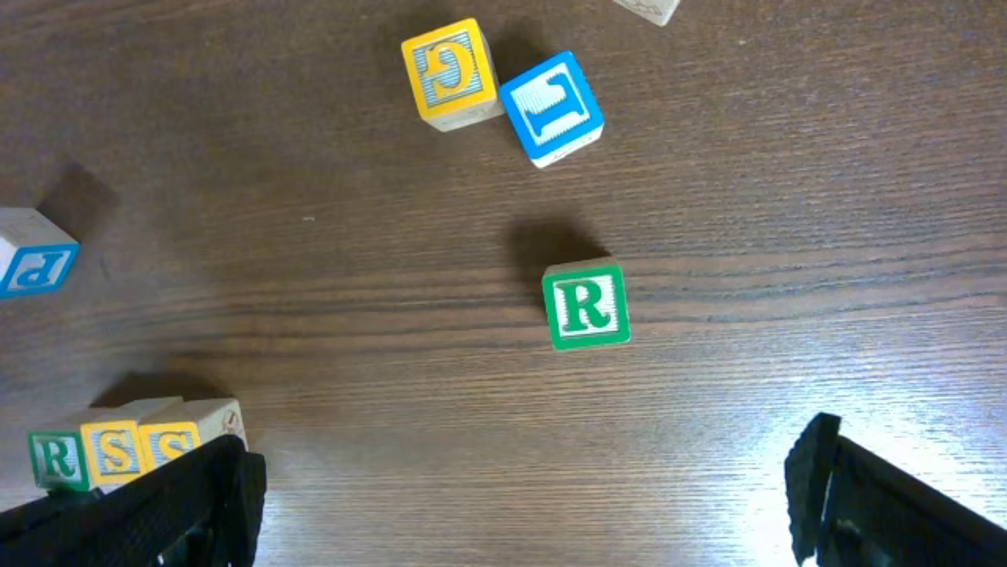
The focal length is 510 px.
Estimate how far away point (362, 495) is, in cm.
25.5
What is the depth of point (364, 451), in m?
0.252
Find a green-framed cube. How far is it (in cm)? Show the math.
Pixel: (586, 284)
Edges: (580, 263), (593, 347)
Apparent span = sqrt((593 - 580)**2 + (347 - 263)**2) = 85 px
True span ~ 3.3 cm
Distance from the camera = focal length * true span / apparent span = 510 * 3.3 / 85 = 19.8 cm
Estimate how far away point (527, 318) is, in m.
0.231
